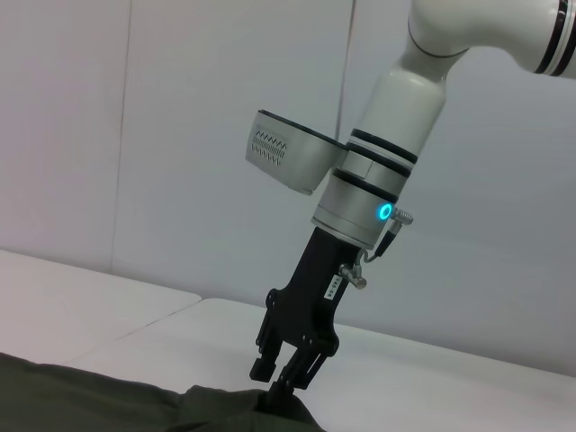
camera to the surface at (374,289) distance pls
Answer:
814 millimetres.
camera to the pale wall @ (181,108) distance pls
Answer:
888 millimetres.
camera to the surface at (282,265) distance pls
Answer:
859 millimetres.
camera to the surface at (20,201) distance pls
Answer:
1005 millimetres.
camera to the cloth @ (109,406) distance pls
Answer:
497 millimetres.
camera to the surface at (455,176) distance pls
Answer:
762 millimetres.
